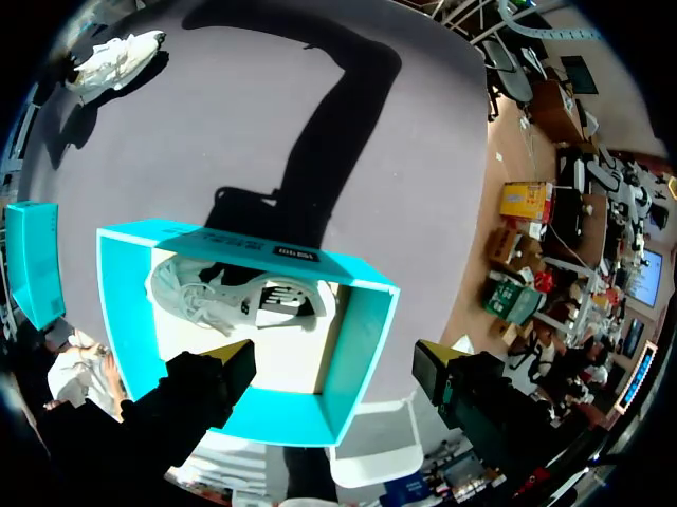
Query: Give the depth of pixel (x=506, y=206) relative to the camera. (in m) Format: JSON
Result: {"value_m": 1.234}
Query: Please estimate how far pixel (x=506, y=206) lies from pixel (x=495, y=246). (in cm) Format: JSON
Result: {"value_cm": 30.8}
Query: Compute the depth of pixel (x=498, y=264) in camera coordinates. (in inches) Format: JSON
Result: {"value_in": 51.9}
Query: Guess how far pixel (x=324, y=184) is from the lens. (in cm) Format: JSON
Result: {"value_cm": 32.7}
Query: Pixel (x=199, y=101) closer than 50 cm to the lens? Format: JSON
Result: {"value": true}
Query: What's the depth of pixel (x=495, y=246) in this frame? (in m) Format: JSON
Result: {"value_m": 1.291}
